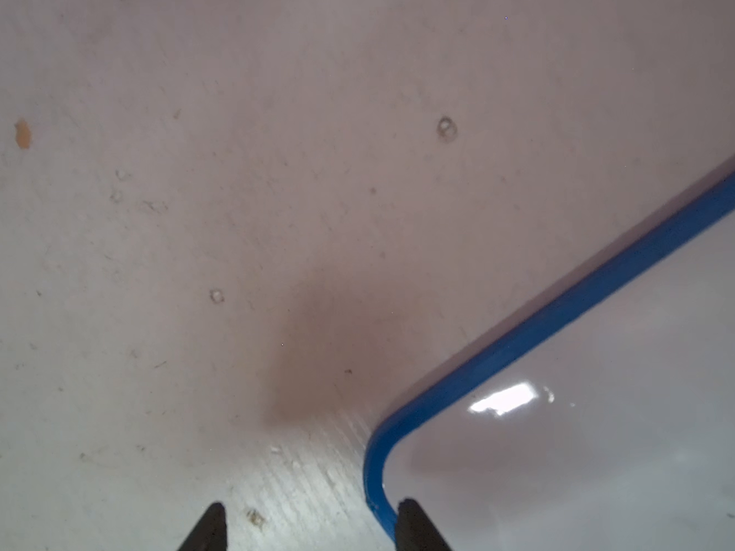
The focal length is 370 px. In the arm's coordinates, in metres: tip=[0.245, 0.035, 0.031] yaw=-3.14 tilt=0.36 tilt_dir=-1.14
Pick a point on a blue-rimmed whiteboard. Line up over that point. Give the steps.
Blue-rimmed whiteboard: pixel (630, 464)
Going straight down, the gripper lands at: (331, 468)
Offset right in the image ≈ 0.085 m
Offset up in the image ≈ 0.010 m
Image right, in the arm's axes = (cos(yaw), sin(yaw)) = (cos(-3.14), sin(-3.14)) = (-1.000, -0.002)
Image up, in the arm's axes = (-sin(yaw), cos(yaw)) = (0.002, -1.000)
Move = offset right × image right + offset up × image up = 0.085 × (-1.000, -0.002) + 0.010 × (0.002, -1.000) = (-0.085, -0.010) m
New position = tip + move = (0.245, 0.035) + (-0.085, -0.010) = (0.160, 0.025) m
Distance to move = √((-0.085)² + (-0.010)²) = 0.086 m
Already lined up (within 0.02 m)? 0.086 ≥ 0.02, so no
